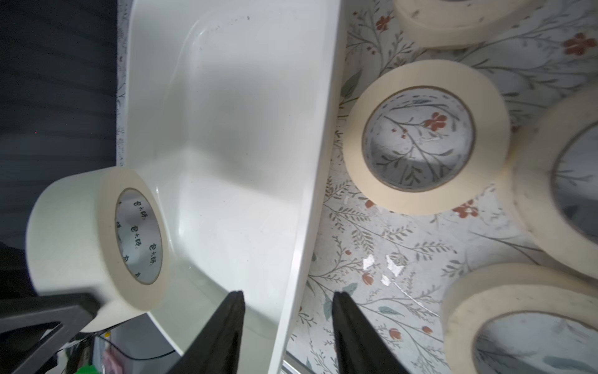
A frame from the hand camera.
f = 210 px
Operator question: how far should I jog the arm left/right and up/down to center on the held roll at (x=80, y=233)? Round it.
Needs 13 centimetres left and 0 centimetres up to point at the held roll at (x=80, y=233).
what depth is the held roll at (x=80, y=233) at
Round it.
It's about 13 centimetres away.
